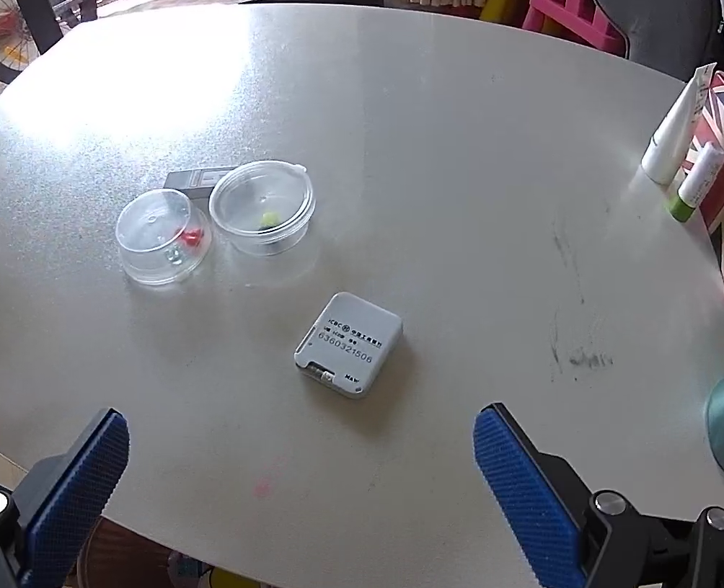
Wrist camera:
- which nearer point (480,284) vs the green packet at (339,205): Not found.
- camera-nearest of point (500,384) and point (168,55): point (500,384)
- closest to lens, point (115,374) or point (604,3): point (115,374)
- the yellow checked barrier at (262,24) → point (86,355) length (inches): Not in frame.
